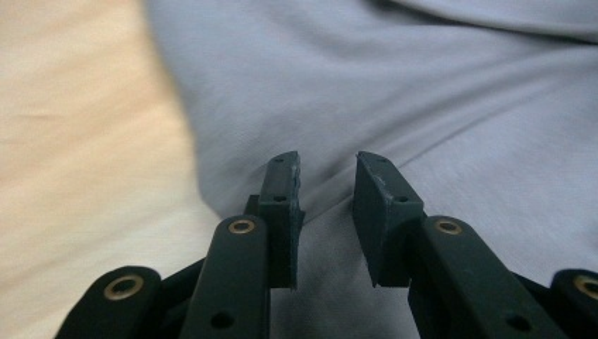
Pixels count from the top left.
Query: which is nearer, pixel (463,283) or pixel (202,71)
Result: pixel (463,283)
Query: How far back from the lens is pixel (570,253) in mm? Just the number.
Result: 88
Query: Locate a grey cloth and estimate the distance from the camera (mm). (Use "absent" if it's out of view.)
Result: (436,106), 111mm
